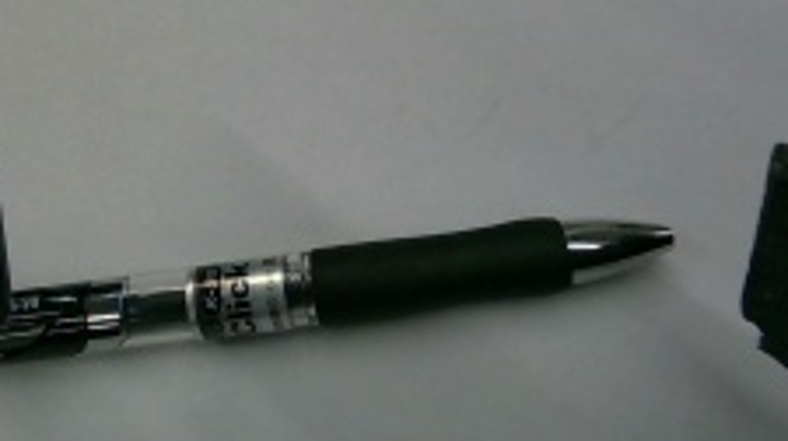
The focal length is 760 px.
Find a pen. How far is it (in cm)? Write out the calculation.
Position in the image: (358, 281)
Opposite edges: (322, 251), (332, 324)
Size in the image = √((332 − 322)² + (324 − 251)²) = 74 px
Physical size ≈ 1.1 cm
Distance from the camera = focal length × physical size ÷ size in the image = 760 × 1.1 ÷ 74 = 11.3 cm
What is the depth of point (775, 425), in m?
0.10
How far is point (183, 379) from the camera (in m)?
0.12
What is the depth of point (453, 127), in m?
0.14
